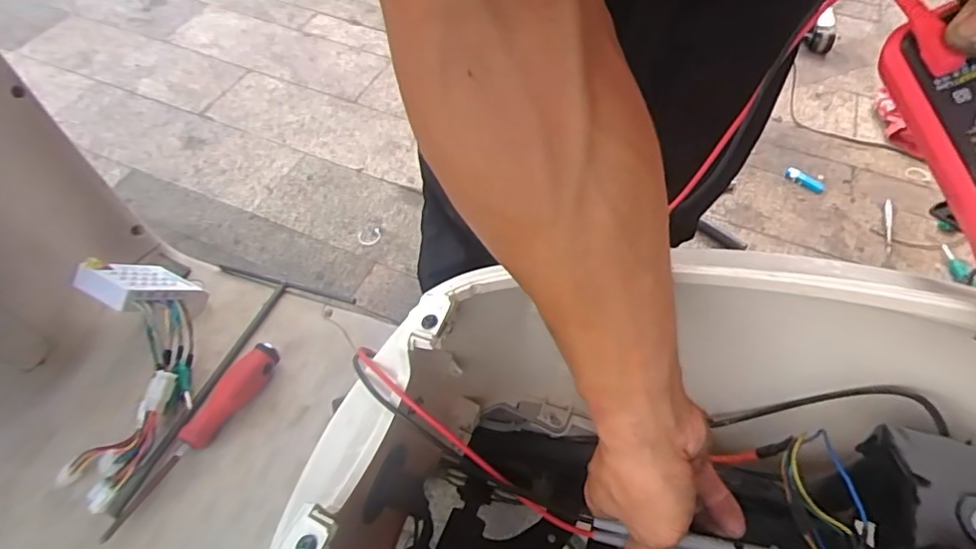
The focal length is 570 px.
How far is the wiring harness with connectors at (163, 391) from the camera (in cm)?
57.5
